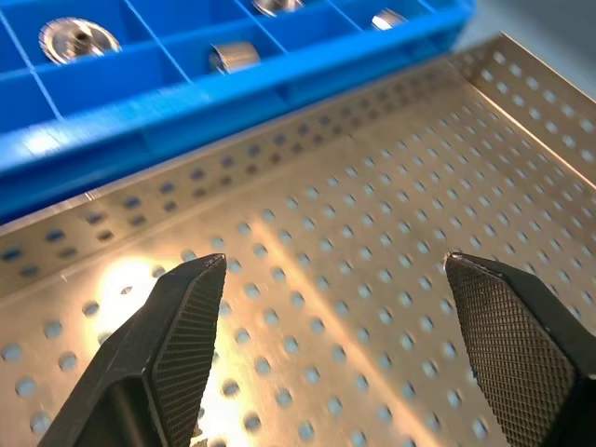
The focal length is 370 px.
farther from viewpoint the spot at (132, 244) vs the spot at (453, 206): the spot at (453, 206)
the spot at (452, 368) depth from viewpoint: 0.18 meters
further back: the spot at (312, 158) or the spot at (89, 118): the spot at (312, 158)
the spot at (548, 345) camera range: 0.06 meters
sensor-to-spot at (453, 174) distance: 0.25 meters
